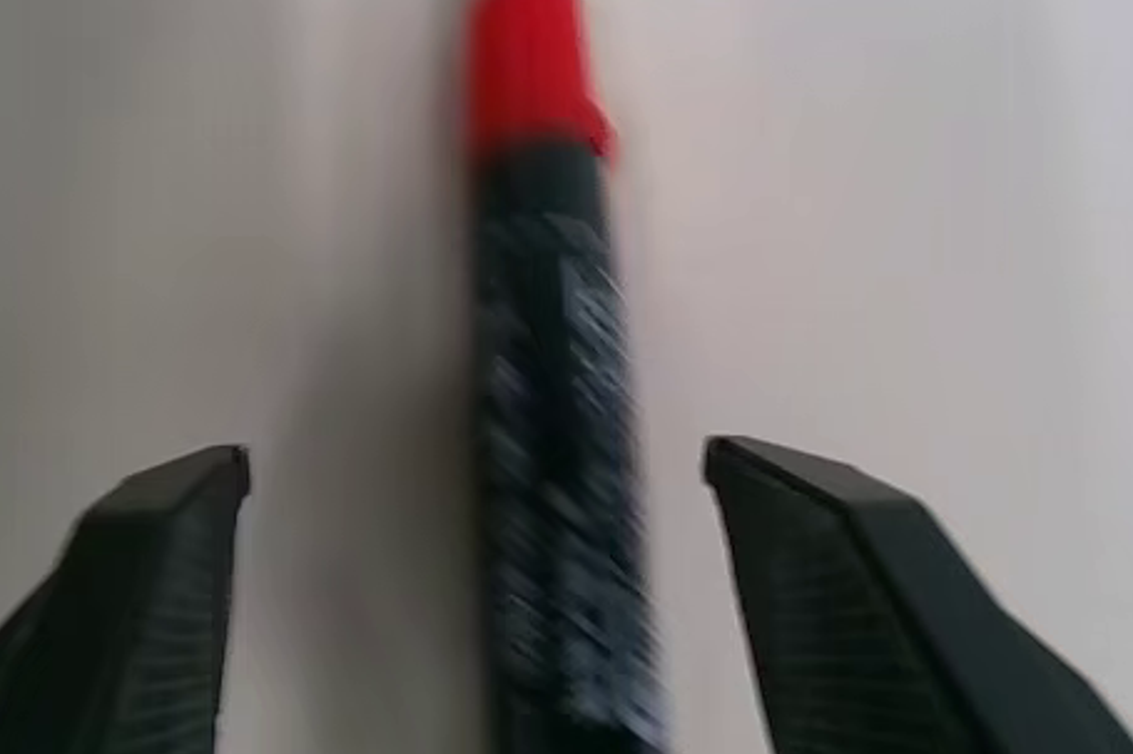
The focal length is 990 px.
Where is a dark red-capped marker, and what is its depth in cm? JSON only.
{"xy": [556, 474], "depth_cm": 11.4}
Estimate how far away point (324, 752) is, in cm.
10.9
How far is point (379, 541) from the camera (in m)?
0.119
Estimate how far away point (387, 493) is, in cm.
12.1
